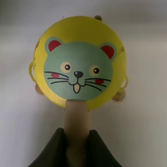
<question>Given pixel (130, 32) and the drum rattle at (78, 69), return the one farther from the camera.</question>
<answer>I think pixel (130, 32).</answer>
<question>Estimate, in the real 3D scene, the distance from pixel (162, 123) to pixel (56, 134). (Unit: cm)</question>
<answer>They're about 11.5 cm apart.</answer>
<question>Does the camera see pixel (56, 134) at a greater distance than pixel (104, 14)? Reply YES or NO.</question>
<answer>NO</answer>
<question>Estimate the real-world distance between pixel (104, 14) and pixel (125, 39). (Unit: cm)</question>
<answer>Best guess: 4.4 cm.</answer>
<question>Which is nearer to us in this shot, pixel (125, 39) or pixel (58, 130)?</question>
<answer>It looks like pixel (58, 130) is nearer.</answer>
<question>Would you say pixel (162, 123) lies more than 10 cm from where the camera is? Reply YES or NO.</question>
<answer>YES</answer>
